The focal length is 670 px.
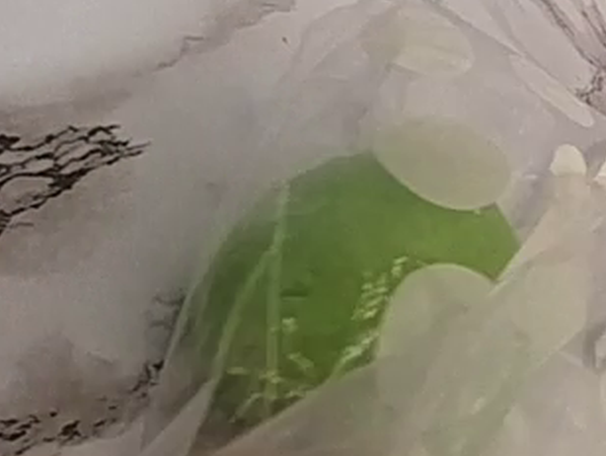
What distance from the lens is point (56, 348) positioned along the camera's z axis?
146 millimetres

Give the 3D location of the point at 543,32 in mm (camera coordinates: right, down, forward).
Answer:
(149, -127, 392)

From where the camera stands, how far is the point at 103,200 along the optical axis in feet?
0.55

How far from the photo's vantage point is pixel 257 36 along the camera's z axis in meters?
0.22

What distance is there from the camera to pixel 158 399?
15.7cm

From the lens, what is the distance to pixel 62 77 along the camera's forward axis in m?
0.17

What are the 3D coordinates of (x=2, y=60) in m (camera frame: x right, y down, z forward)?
(-0.079, -0.046, 0.161)

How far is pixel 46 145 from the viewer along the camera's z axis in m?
0.16

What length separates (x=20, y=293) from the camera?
14.5 cm

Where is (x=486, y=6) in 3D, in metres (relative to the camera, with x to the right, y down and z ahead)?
(0.099, -0.125, 0.349)

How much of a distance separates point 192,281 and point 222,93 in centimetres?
6.3

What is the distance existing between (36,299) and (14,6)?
3.26 inches

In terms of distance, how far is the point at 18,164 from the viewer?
0.15 metres

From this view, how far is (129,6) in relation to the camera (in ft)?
0.63

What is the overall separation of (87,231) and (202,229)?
1.33 inches

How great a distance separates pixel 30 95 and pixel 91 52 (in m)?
0.03
